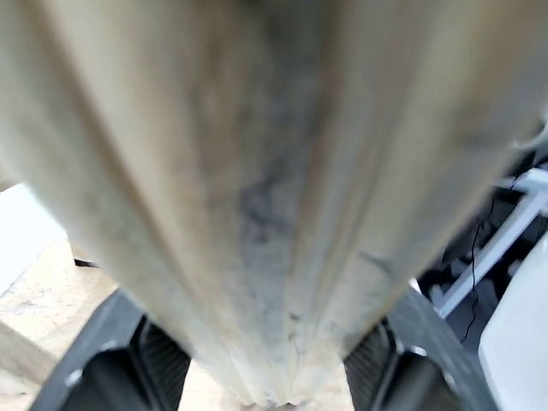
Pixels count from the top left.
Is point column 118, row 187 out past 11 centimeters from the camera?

nope

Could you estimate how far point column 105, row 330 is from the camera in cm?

5.4 centimeters

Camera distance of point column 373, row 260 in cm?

5.2 centimeters

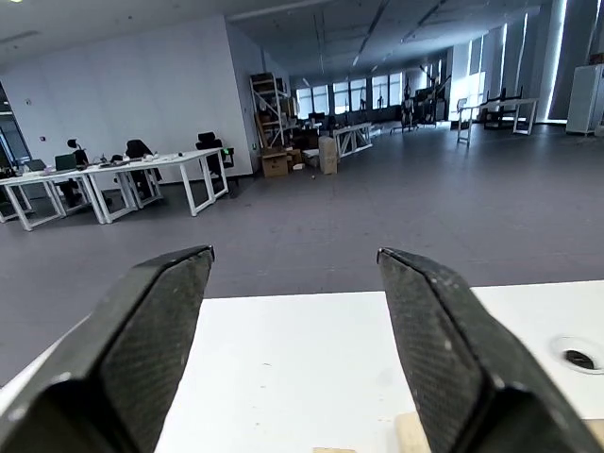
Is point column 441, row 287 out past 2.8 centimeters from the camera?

yep

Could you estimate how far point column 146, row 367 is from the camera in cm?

6.2 centimeters

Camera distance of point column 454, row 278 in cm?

6.8 centimeters

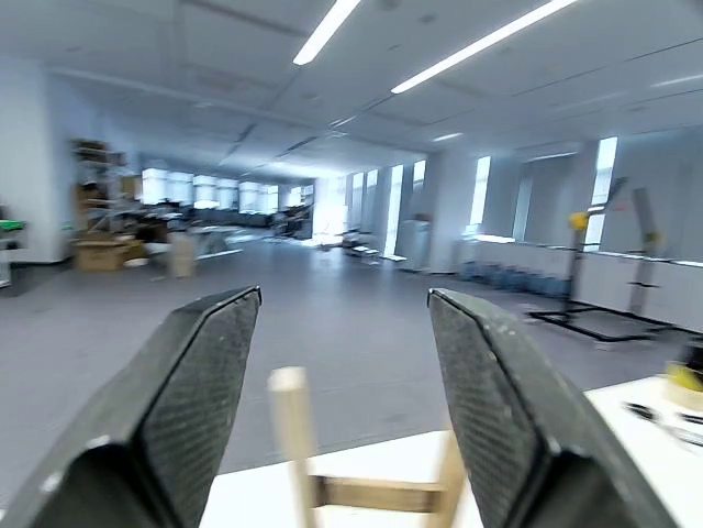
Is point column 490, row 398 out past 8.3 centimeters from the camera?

nope

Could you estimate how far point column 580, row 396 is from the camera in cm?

5.7 centimeters

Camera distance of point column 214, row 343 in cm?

7.3 centimeters

